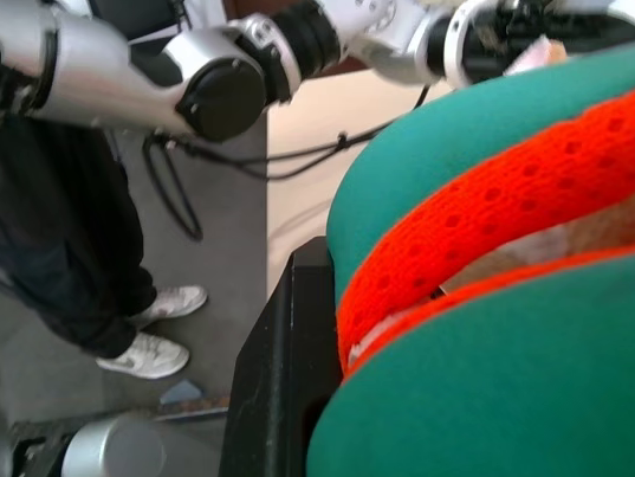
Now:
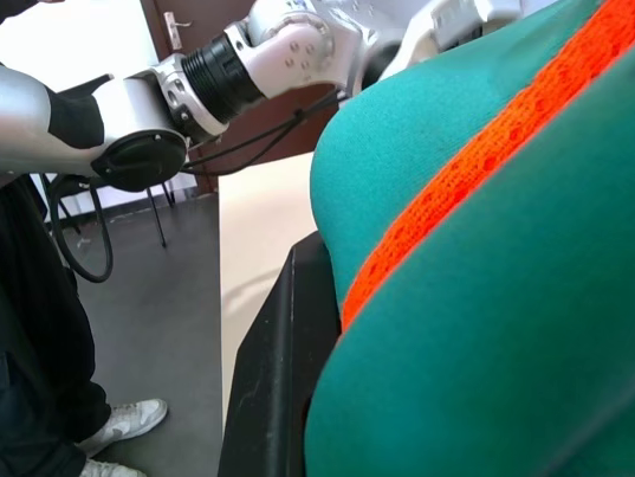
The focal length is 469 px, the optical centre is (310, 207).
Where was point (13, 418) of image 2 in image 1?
[72, 294]
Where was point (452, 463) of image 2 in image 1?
out of view
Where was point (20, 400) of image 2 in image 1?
[77, 280]
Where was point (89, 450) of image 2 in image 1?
[139, 323]
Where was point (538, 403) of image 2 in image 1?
on the gripper
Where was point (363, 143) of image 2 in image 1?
moved
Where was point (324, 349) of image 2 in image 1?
on the gripper
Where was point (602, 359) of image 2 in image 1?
on the gripper
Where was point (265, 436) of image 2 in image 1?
on the gripper
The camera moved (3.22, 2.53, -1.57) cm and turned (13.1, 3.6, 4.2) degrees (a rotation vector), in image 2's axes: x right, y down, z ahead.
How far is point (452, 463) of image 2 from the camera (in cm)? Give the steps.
In image 1: out of view, so can't triangulate
Estimated depth ≈ 5.2 cm
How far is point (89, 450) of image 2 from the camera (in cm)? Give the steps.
In image 1: (139, 323)
Lens distortion: small
With the camera's turn undone = (139, 323) rotated by (-13.1, -3.6, -4.2) degrees = (101, 466)
Parallax in y = 466 - 450 = 16 px
Pixels from centre = 466 - 207 = 259 px
Depth = (focal length · move down - pixels from centre · move ahead) / parallax = (469 · 2.53 - 259 · (-1.57)) / 16 = (1186.57 - (-406.63)) / 16 = 1593.2 / 16 = 99.6 cm
